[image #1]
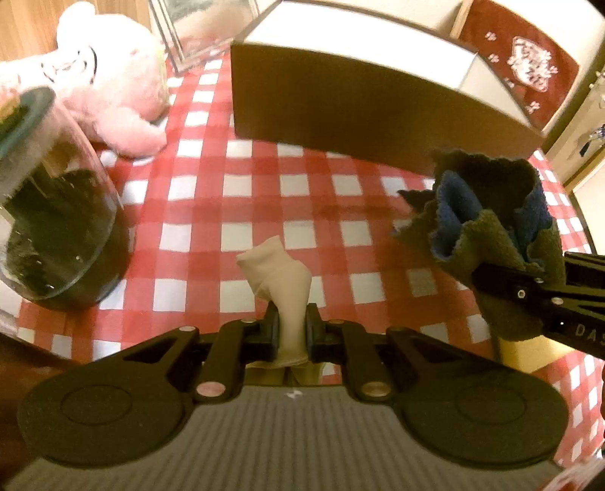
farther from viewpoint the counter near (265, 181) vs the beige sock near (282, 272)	the counter
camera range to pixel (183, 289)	21 cm
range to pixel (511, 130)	21 cm
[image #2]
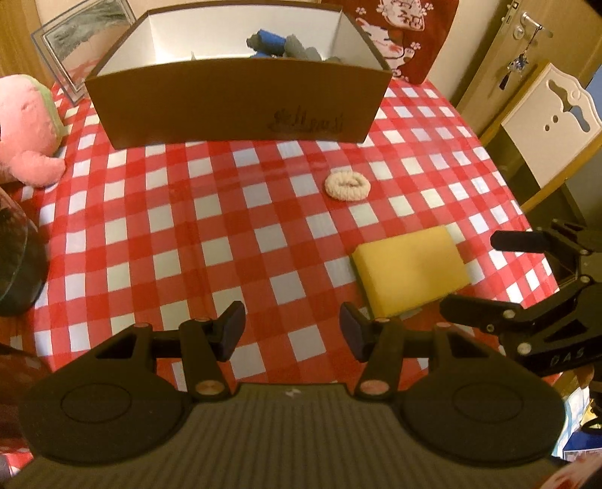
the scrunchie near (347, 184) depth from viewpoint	32 cm
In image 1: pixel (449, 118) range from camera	22 cm
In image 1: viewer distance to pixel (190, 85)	35 cm
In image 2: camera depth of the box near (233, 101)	28 cm
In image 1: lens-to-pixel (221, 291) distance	22 cm
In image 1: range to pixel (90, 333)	18 cm
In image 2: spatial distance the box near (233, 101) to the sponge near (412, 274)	25 cm
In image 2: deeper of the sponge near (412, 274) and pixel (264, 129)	pixel (264, 129)
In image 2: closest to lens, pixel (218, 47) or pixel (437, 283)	pixel (437, 283)
